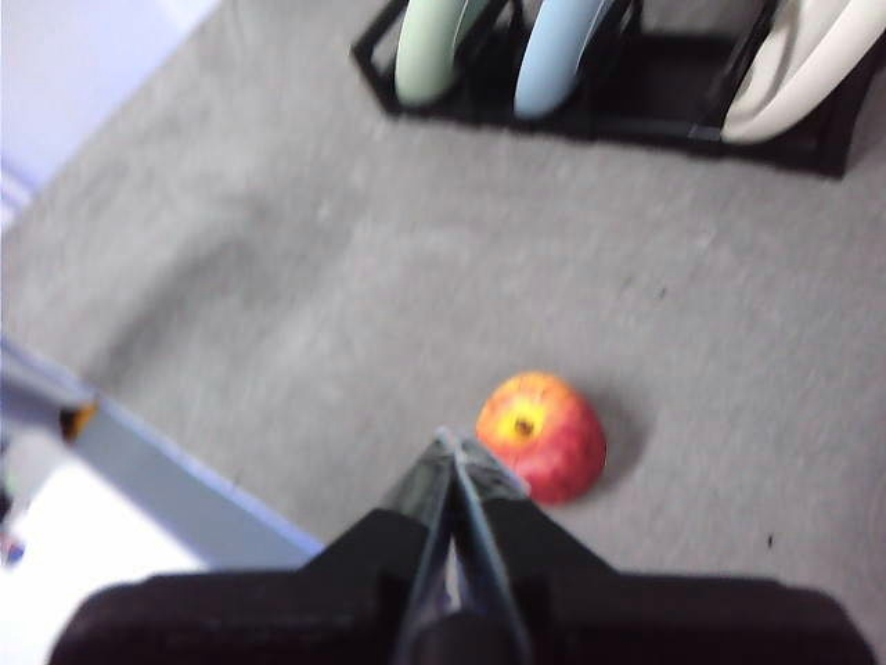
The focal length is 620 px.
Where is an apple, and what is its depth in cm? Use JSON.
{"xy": [540, 426], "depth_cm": 33.2}
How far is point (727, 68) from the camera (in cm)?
40.5
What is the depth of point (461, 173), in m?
0.540
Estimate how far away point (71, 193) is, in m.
0.756
